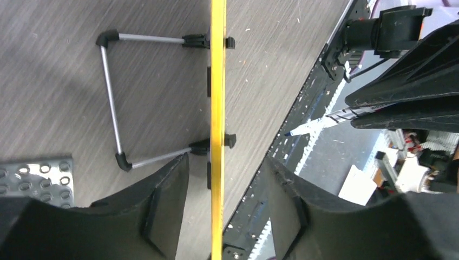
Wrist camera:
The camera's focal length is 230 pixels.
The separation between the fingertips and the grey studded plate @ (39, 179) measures 8 inches.
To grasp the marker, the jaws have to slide right.
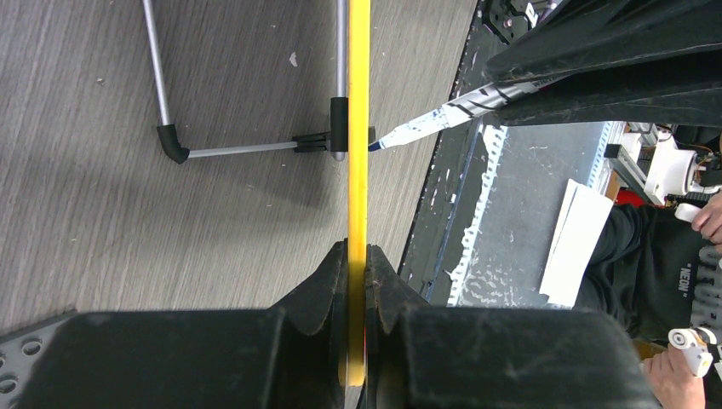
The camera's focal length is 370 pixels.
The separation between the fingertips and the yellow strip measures 2 inches.
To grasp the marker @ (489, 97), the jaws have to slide right.
